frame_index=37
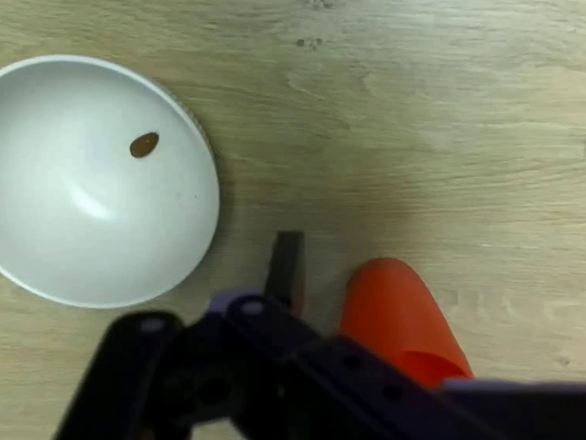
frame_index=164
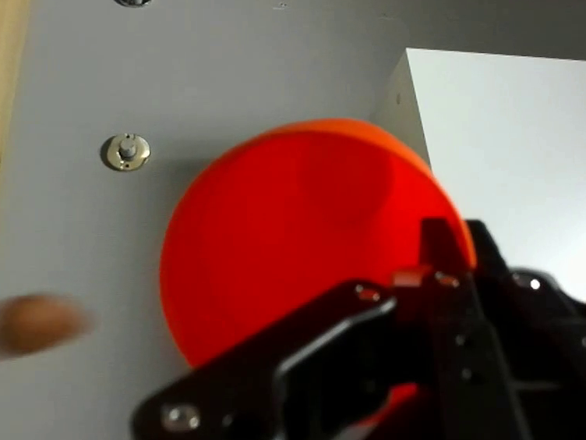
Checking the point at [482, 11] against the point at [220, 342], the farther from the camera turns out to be the point at [482, 11].
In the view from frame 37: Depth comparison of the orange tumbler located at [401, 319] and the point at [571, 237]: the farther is the point at [571, 237].
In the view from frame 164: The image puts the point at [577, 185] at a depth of 66.1 cm.
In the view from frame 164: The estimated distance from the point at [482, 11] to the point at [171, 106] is 58.0 cm.
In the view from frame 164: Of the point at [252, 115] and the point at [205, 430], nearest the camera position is the point at [205, 430].
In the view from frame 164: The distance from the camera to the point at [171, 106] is 81.3 cm.
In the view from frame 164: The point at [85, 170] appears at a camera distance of 75.7 cm.
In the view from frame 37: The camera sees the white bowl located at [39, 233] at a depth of 38.2 cm.
